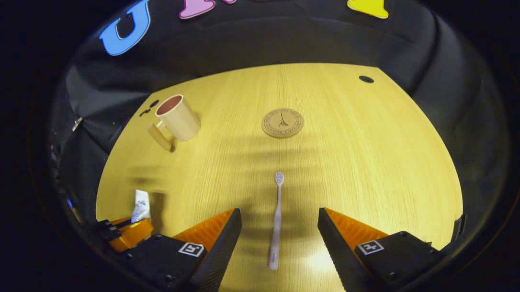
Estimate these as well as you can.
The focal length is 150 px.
* **farther one between the toothbrush and the round coaster:** round coaster
* **Euclidean distance the round coaster @ (283, 120) to the toothbrush @ (275, 248) (inches):** 11.3
* **object width the round coaster (inches):** 3.6
